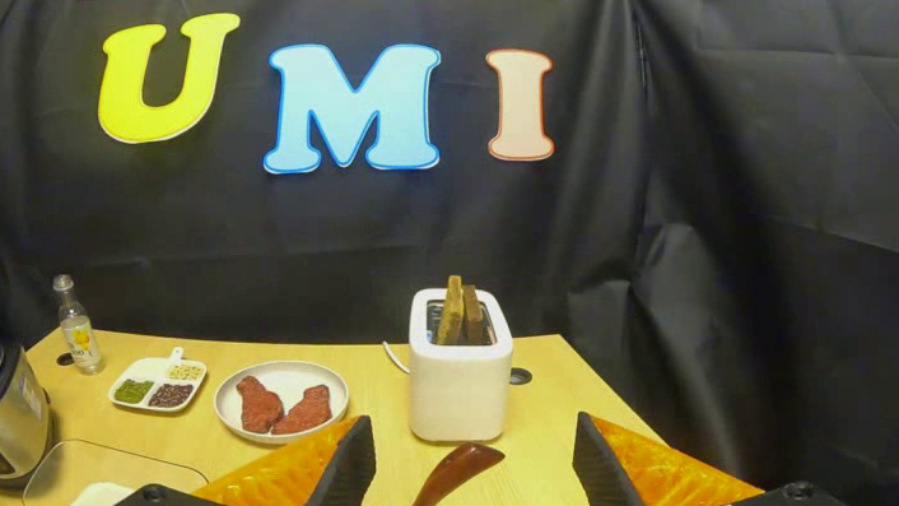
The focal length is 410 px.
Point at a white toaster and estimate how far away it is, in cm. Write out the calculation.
Pixel: (459, 380)
Opposite edges: (410, 358), (511, 361)
Apparent span = √((511 − 410)² + (361 − 358)²) = 101 px
True span ≈ 11.3 cm
Distance = focal length × true span ÷ apparent span = 410 × 11.3 ÷ 101 = 45.9 cm
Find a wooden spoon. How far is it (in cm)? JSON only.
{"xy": [451, 473], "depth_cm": 23.0}
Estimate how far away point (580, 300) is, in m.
0.95
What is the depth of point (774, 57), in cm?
56.9
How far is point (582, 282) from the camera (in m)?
0.95
